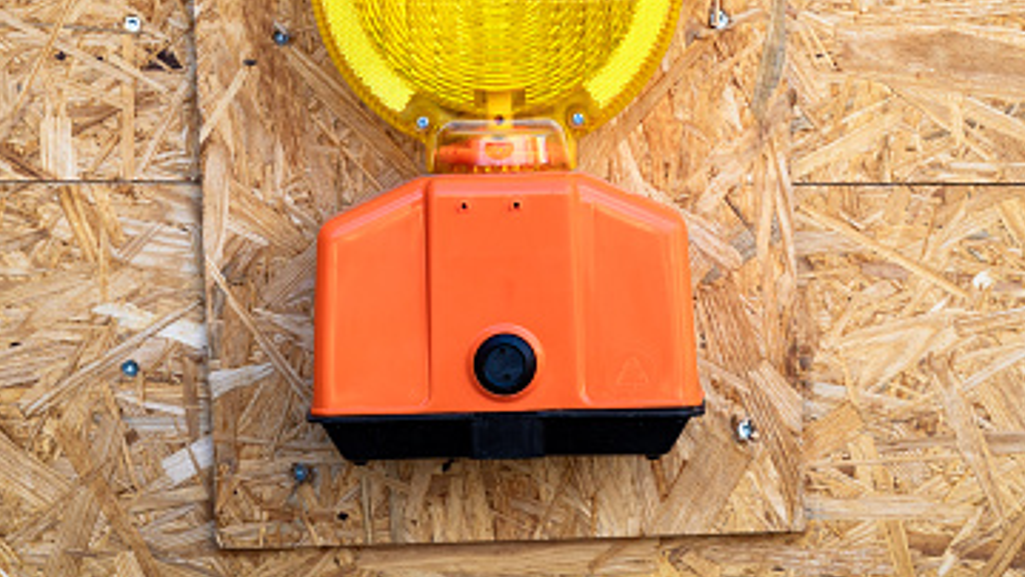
How far does the camera sit from the plywood mounting board at (355, 158), in centimeters? A rough figure will do. Don't use digits. Ninety-five centimetres.
Compute the real length of the orange plastic housing at (503, 287). Report lengths in centimeters. A rough figure will do. Don't use digits. Eighteen centimetres.
Say the depth of the orange plastic housing at (503, 287). Report lengths in centimeters. A rough figure will do. Don't use digits. Eighty-four centimetres.
I want to know how far the construction warning lantern at (501, 101) is from the camera. Report lengths in centimeters. A rough figure will do. Don't use digits. Eighty-eight centimetres.
